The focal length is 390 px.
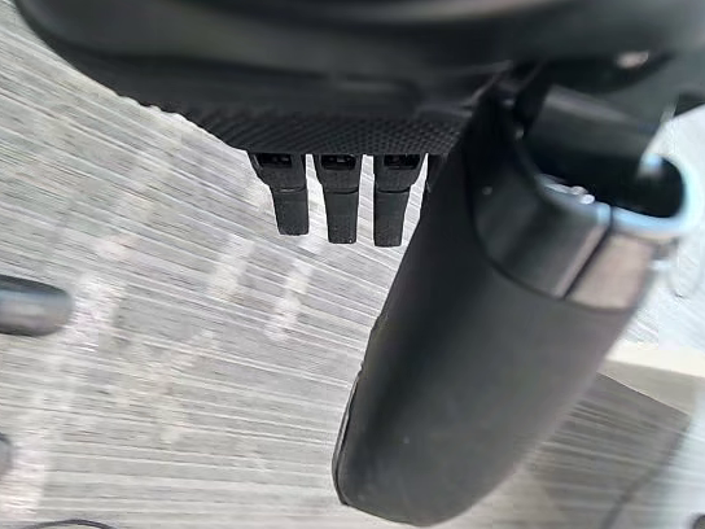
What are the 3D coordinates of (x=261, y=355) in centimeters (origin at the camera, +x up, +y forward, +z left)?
(-15.2, 64.8, 15.1)

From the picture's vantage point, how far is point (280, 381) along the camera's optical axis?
66.5cm

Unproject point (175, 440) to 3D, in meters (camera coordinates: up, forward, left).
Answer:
(-0.262, 0.587, 0.263)

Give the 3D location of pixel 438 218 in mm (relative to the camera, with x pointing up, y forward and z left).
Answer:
(6, 49, -11)

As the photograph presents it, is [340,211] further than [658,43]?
Yes

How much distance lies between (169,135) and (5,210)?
0.712 feet

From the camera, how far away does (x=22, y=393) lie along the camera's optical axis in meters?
0.500

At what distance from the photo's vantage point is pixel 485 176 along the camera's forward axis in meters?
0.045

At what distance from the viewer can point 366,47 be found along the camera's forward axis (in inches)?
1.78

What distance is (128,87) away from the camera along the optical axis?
2.21 inches

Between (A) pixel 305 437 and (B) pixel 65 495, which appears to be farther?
(A) pixel 305 437

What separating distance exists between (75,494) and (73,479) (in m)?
0.022

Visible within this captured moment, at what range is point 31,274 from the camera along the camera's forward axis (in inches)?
19.74

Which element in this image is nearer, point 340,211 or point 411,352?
point 411,352

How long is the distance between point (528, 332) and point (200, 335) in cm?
61.8

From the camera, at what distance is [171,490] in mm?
583

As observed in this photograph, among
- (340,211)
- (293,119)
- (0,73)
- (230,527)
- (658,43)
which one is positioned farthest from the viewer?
(230,527)

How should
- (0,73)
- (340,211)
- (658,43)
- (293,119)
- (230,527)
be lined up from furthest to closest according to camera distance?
(230,527) > (0,73) > (340,211) > (293,119) > (658,43)

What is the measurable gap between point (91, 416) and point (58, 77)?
0.447 metres

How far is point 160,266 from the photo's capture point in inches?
22.52

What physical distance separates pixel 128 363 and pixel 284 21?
0.621 m

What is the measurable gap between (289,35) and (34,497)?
2.272 ft

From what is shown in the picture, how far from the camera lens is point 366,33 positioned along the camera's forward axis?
0.043 metres
